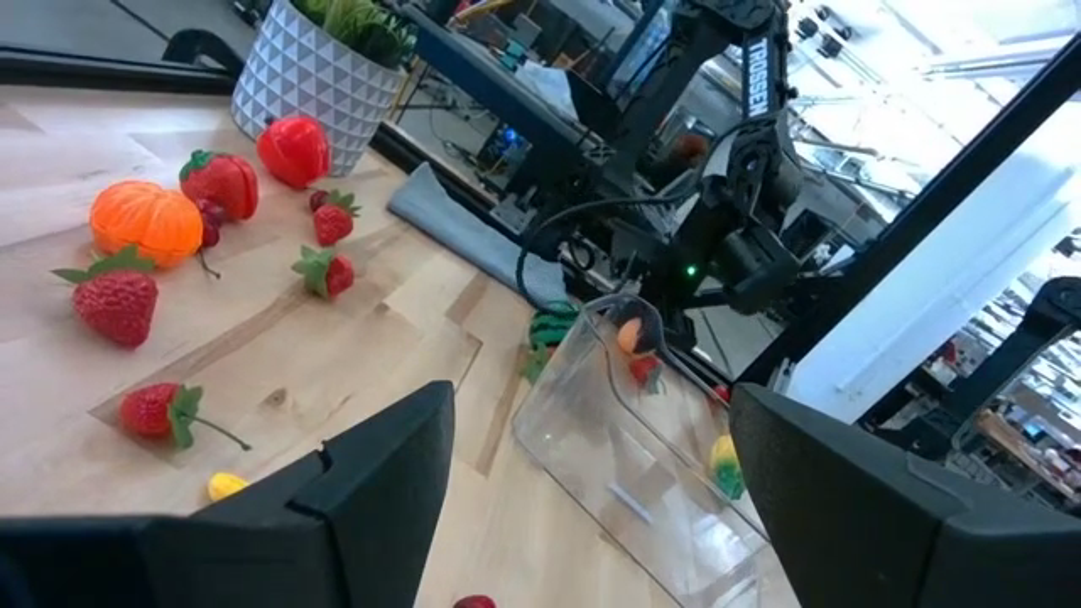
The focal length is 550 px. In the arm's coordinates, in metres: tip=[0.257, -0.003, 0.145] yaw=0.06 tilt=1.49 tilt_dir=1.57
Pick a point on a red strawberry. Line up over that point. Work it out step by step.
Red strawberry: pixel (325, 269)
Where the gripper would land: below the image
Error right in the image: about -0.083 m
Error up in the image: about 0.213 m
Image right, in the arm's axes = (cos(yaw), sin(yaw)) = (cos(0.06), sin(0.06)) = (0.998, 0.060)
Image up, in the arm's axes = (-sin(yaw), cos(yaw)) = (-0.060, 0.998)
Move = error right * image right + error up * image up = -0.083 * (0.998, 0.060) + 0.213 * (-0.060, 0.998) = (-0.096, 0.208) m
New position = tip + move = (0.257, -0.003) + (-0.096, 0.208) = (0.161, 0.205) m
Length of the move = sqrt((-0.096)^2 + 0.208^2) = 0.229 m
Lined up to begin with (within 0.02 m)? 0.229 >= 0.02, so no
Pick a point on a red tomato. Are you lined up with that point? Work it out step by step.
Red tomato: pixel (291, 144)
Where the gripper would land: below the image
Error right in the image: about -0.161 m
Error up in the image: about 0.325 m
Image right, in the arm's axes = (cos(yaw), sin(yaw)) = (cos(0.06), sin(0.06)) = (0.998, 0.060)
Image up, in the arm's axes = (-sin(yaw), cos(yaw)) = (-0.060, 0.998)
Move = error right * image right + error up * image up = -0.161 * (0.998, 0.060) + 0.325 * (-0.060, 0.998) = (-0.180, 0.315) m
New position = tip + move = (0.257, -0.003) + (-0.180, 0.315) = (0.077, 0.312) m
Length of the move = sqrt((-0.180)^2 + 0.315^2) = 0.363 m
Lined up (within 0.02 m)? 0.363 >= 0.02, so no
